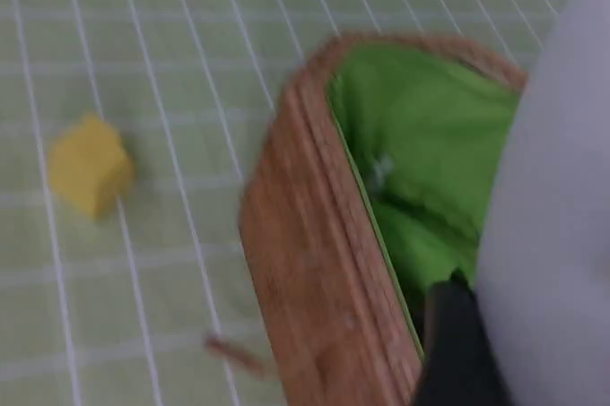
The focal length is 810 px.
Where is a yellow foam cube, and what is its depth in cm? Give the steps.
Pixel: (90, 164)
Opposite edges: (59, 197), (121, 139)
Size in the image = √((121 − 59)² + (197 − 139)²) = 85 px
Physical size ≈ 5.5 cm
Depth = focal length × physical size ÷ size in the image = 810 × 5.5 ÷ 85 = 52.4 cm
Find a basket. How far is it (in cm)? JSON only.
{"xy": [345, 352], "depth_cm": 37.6}
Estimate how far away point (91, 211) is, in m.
0.508
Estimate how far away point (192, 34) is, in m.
0.660
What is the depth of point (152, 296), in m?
0.492
